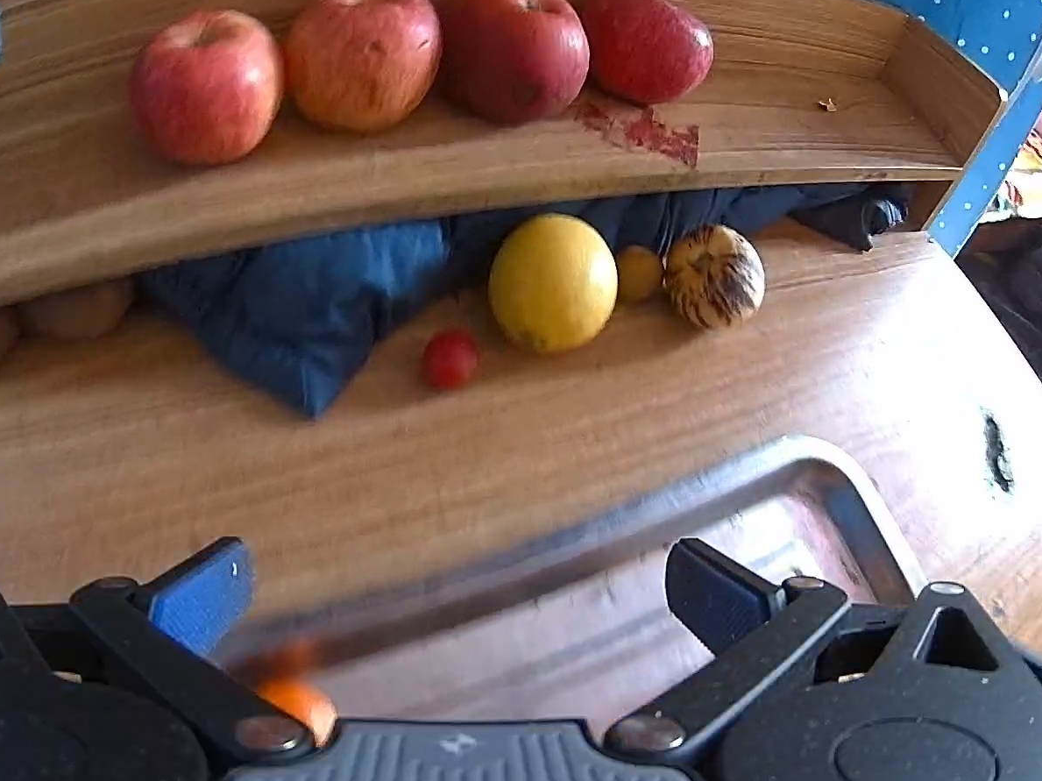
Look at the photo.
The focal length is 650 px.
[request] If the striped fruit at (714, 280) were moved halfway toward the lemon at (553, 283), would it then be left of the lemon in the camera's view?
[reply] no
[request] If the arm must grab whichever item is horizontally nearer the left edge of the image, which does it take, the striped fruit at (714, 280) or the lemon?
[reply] the lemon
